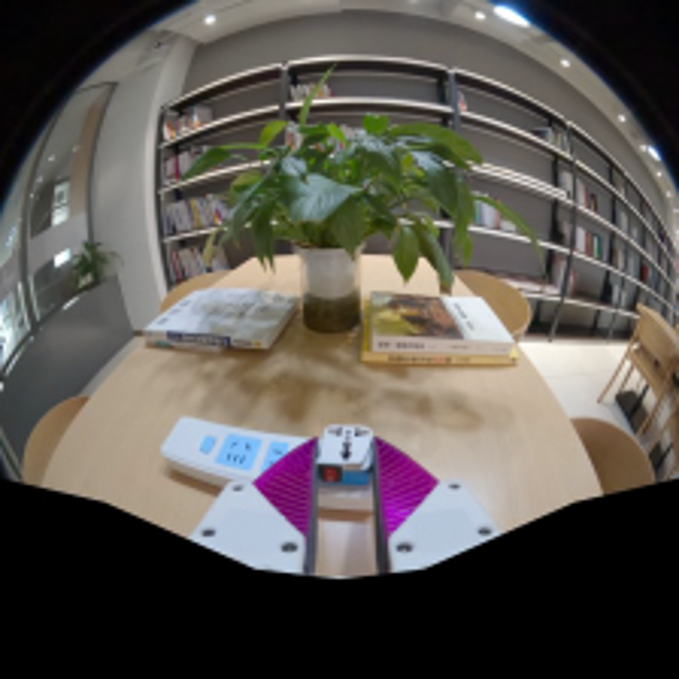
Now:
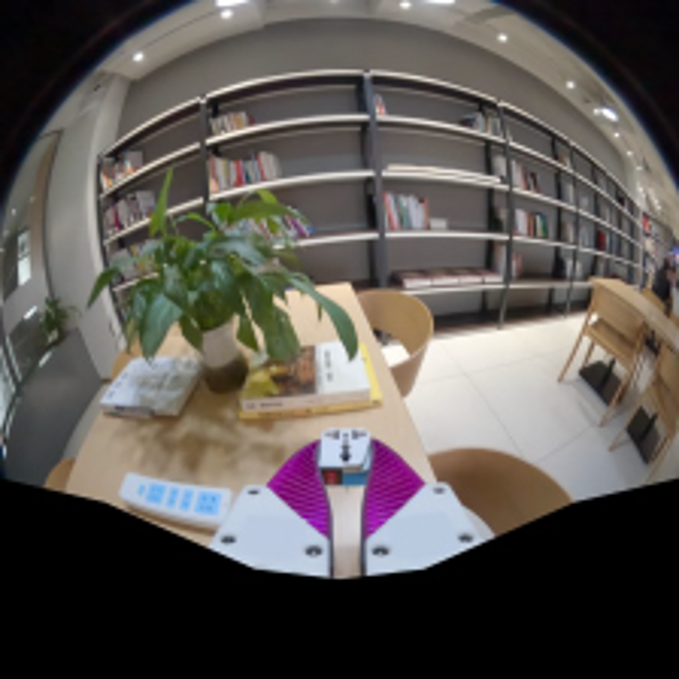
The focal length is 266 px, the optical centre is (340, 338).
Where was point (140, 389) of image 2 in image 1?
[211, 316]
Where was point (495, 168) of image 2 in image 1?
[561, 182]
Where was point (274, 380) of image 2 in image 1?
[408, 320]
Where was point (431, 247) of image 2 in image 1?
[498, 248]
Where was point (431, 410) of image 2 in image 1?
hidden
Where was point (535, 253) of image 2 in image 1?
[589, 272]
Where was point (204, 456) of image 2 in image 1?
[313, 401]
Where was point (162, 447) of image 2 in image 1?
[240, 387]
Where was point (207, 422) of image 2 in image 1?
[312, 362]
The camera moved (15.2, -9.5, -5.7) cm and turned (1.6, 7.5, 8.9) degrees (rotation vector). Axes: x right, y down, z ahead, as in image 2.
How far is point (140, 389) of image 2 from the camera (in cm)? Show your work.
Same point in image 1: (211, 316)
Lens distortion: too large to triangulate
Depth ≈ 43.4 cm
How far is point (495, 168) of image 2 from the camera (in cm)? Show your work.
Same point in image 1: (561, 182)
Lens distortion: too large to triangulate
Depth ≈ 151.2 cm
